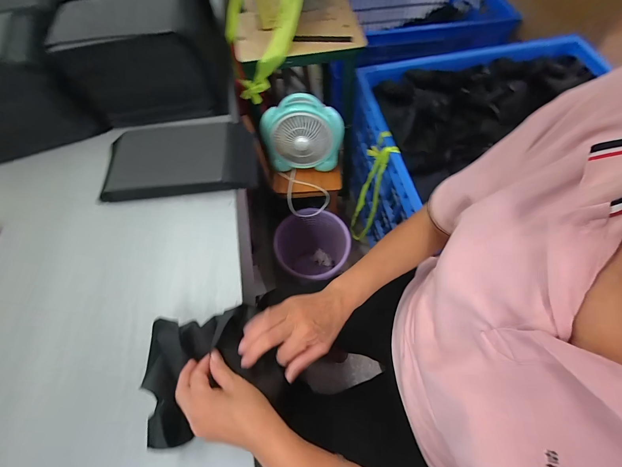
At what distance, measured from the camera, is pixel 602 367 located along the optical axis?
148 millimetres

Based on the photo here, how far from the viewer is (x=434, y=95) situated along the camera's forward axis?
85.7 centimetres

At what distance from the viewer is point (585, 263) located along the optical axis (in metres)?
0.169

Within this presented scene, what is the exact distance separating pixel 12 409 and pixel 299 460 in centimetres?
48.5

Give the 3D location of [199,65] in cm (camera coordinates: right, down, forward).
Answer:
(-22.5, -33.8, 55.4)

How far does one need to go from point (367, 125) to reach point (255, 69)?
399 millimetres

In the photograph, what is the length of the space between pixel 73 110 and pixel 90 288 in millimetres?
352

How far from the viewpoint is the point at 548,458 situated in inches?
7.19

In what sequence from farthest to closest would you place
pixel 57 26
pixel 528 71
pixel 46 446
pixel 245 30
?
pixel 528 71 > pixel 245 30 > pixel 57 26 > pixel 46 446

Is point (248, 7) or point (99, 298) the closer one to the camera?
point (99, 298)

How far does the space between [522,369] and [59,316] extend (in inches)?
27.37

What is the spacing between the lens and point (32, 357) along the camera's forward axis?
1.553ft

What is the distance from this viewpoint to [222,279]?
484mm

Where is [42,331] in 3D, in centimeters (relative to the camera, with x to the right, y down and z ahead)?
(-48.0, 17.4, 49.2)

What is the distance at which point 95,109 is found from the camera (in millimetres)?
552

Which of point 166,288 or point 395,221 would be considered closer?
point 166,288

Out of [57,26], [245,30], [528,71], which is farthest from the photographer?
[528,71]

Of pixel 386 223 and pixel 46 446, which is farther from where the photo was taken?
pixel 386 223

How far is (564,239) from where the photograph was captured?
0.173 meters

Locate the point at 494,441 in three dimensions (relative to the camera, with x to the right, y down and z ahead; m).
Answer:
(0.146, 0.165, 0.220)

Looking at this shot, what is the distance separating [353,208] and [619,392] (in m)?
1.277

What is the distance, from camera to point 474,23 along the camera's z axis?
1151 millimetres

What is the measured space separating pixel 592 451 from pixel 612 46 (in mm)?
1509
